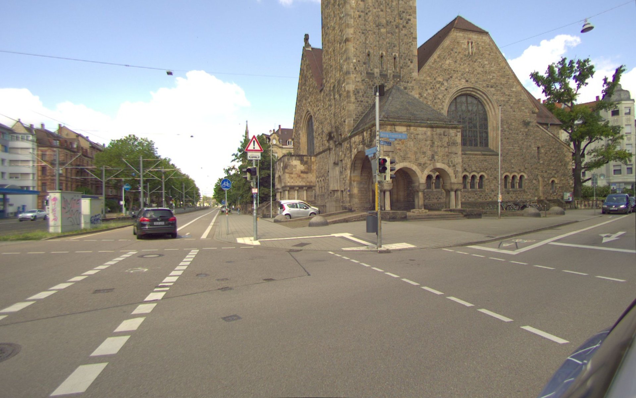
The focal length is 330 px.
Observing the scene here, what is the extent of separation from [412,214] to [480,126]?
18.6 m

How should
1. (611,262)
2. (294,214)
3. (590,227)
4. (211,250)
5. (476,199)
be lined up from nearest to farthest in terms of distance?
(611,262) → (211,250) → (590,227) → (294,214) → (476,199)

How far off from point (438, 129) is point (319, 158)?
14904 millimetres

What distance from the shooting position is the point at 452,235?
1378 cm

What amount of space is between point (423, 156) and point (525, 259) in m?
16.0

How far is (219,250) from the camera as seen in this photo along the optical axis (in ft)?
38.2

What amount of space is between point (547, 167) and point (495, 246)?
3352 cm

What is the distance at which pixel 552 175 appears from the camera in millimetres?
37790

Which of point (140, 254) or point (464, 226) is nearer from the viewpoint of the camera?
point (140, 254)

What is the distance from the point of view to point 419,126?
2374 cm

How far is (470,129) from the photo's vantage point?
1357 inches

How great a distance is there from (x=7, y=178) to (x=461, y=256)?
96.2 m

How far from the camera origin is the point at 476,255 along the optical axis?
969 cm

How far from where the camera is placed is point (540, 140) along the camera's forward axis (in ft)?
123

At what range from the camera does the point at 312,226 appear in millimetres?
20279

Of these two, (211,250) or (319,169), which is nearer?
(211,250)

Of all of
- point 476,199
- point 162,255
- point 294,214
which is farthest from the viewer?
point 476,199

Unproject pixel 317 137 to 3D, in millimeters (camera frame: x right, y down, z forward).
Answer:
(455, -6184, 36922)

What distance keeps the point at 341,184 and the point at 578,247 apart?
2079 cm

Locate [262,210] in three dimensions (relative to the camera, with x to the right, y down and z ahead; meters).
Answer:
(-5.66, 1.64, 36.40)

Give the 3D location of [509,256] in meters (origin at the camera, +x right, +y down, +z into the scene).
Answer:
(5.49, 1.66, 9.24)

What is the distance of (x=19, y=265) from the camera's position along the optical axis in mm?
8523

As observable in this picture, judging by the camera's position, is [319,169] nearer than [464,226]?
No
